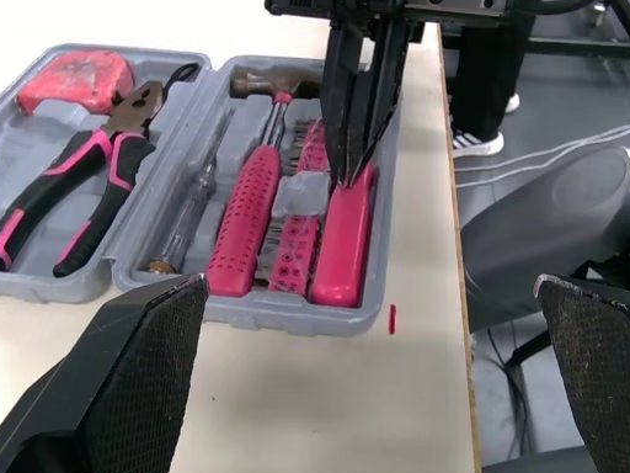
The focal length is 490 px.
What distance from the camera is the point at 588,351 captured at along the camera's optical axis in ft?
0.268

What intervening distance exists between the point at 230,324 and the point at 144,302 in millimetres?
139

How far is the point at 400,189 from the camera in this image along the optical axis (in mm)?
273

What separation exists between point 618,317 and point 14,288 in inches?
9.19

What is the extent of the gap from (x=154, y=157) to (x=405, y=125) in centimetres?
15.5

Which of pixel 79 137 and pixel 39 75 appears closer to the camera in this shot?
pixel 79 137

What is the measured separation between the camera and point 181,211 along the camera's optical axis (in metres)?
0.249

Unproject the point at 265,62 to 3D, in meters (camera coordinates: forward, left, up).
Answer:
(0.335, 0.034, 0.119)

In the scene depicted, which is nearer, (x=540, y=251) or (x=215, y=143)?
(x=215, y=143)

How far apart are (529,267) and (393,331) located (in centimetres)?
22.9

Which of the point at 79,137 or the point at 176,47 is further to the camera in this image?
the point at 176,47

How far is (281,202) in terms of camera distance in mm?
248

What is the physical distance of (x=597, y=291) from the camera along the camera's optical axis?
82 mm

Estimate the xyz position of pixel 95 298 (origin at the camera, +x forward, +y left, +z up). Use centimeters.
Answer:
(22.4, 10.1, -2.9)

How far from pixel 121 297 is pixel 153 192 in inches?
7.10

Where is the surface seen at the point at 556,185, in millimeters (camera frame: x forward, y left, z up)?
(378, -191, 41)

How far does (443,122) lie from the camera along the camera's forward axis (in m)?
0.316

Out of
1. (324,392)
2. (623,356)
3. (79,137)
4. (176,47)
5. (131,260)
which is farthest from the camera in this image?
(176,47)

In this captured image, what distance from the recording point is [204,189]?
26.1cm

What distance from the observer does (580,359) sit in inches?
3.33

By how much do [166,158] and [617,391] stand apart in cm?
24.4

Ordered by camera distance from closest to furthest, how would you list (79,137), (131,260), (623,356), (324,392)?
(623,356)
(324,392)
(131,260)
(79,137)

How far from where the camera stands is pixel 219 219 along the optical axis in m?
0.248
